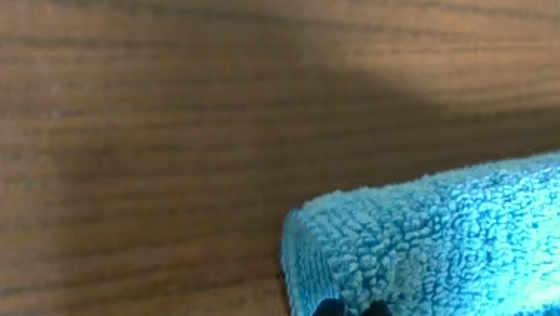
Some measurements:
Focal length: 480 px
When you look at this picture and think about how far things are from the camera, which would you say is nearer, the point at (411, 51) or the point at (532, 229)? Answer: point at (532, 229)
Estimate depth: the point at (348, 144). Report lengths in cm. Answer: 14.8
In this picture, how far from the camera is the point at (193, 128) (cm)? Answer: 13.8
Distance of the point at (302, 71) from the lens (cm)? Answer: 14.9
How far does the point at (264, 206) lie from the point of view of this shot (cm)? Answer: 13.8
Depth estimate for the point at (457, 20), please. Report lengths in cm. Answer: 16.5
